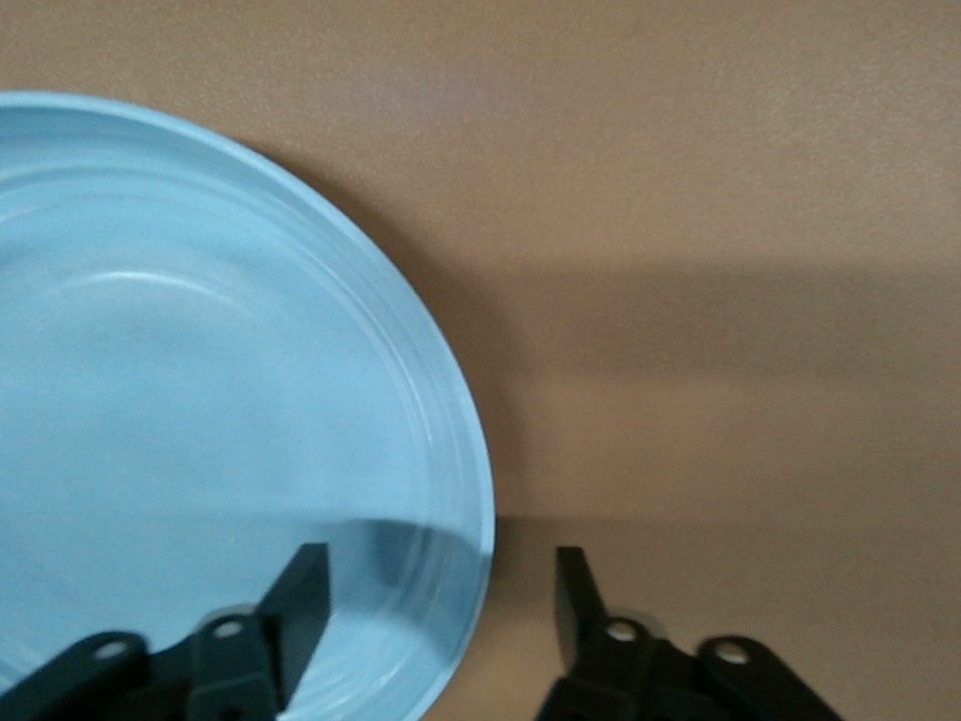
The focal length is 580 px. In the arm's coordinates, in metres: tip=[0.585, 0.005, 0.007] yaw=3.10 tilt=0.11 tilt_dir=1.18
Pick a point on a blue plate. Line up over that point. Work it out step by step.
Blue plate: at (231, 389)
Spot straight below the gripper: (446, 574)
Gap right in the image: about -0.058 m
Gap up in the image: about 0.053 m
Image right, in the arm's axes = (cos(yaw), sin(yaw)) = (cos(3.10), sin(3.10)) = (-0.999, 0.042)
Image up, in the arm's axes = (-sin(yaw), cos(yaw)) = (-0.042, -0.999)
Move = gap right * image right + gap up * image up = -0.058 * (-0.999, 0.042) + 0.053 * (-0.042, -0.999) = (0.056, -0.055) m
Target = tip + move = (0.585, 0.005) + (0.056, -0.055) = (0.641, -0.050) m
Distance to move = sqrt(0.056^2 + (-0.055)^2) = 0.078 m
Already lined up (within 0.02 m)? 0.078 >= 0.02, so no
